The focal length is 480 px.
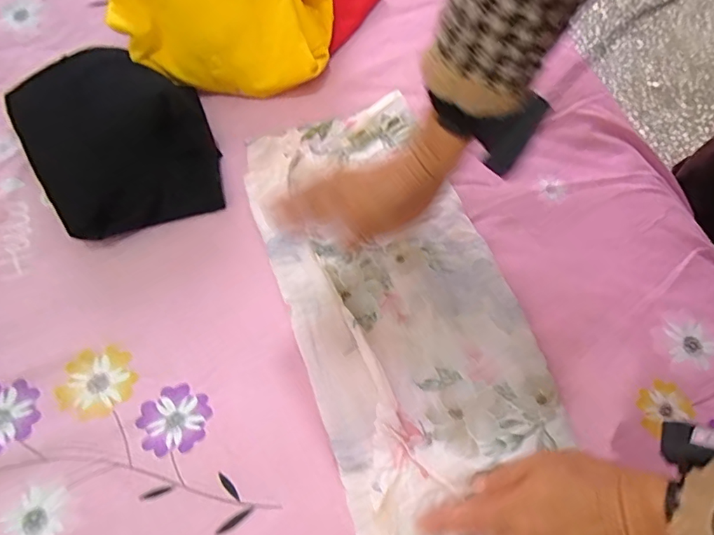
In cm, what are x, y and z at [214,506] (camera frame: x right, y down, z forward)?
(-11.9, 20.2, 41.6)

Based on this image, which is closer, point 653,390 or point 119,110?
point 653,390

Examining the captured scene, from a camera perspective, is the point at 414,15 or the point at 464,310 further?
the point at 414,15

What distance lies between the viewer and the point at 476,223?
506 millimetres

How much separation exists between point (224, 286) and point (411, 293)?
19.6cm

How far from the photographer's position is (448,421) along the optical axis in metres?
0.421

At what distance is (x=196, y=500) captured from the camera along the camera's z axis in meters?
0.418

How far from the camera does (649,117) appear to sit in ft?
3.858

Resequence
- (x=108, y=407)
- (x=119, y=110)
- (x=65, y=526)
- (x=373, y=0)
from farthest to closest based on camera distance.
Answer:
(x=373, y=0), (x=119, y=110), (x=108, y=407), (x=65, y=526)

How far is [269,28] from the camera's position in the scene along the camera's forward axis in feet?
1.773

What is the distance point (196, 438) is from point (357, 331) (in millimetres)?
170

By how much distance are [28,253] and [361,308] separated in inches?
13.66

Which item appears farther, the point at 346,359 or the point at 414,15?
the point at 414,15

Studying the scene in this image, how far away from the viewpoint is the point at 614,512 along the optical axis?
317mm

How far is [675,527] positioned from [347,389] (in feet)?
0.880

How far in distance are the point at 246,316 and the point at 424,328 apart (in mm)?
181

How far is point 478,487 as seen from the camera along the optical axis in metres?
0.390

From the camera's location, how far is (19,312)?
0.500 metres

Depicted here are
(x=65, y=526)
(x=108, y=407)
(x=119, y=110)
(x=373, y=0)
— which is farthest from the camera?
(x=373, y=0)

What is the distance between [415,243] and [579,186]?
20.6cm

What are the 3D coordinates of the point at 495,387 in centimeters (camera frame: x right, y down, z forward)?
(12.5, 10.8, 42.4)

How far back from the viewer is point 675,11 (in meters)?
1.248

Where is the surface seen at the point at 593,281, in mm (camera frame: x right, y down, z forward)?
(244, 15, 476)
